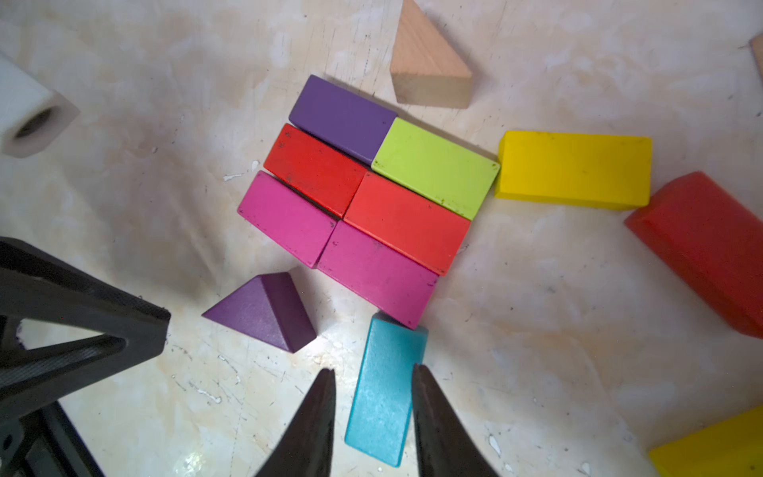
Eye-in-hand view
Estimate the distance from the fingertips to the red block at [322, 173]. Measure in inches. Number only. 4.1
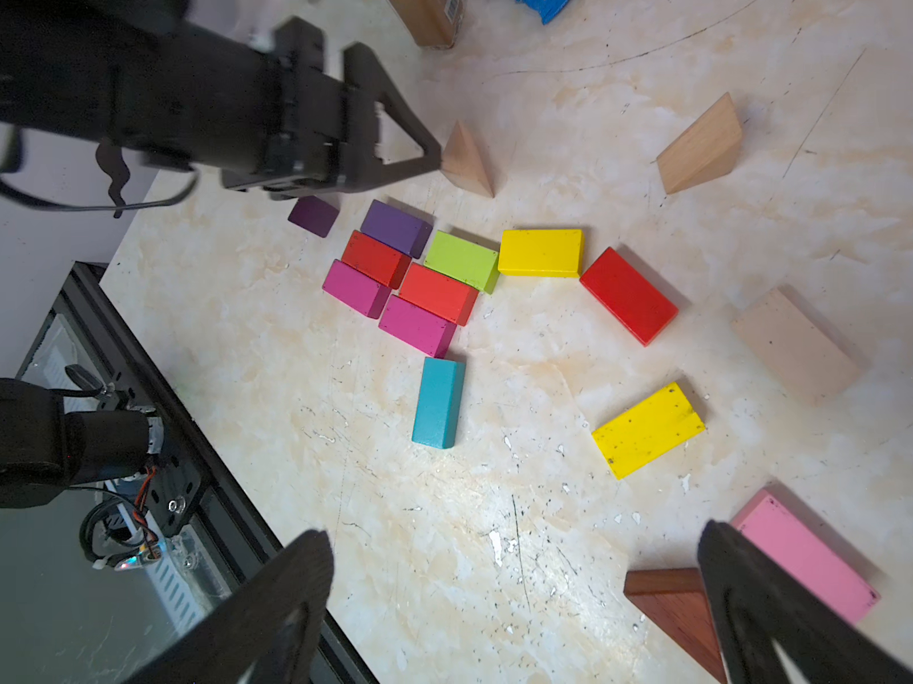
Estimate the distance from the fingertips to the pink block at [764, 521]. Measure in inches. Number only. 7.2
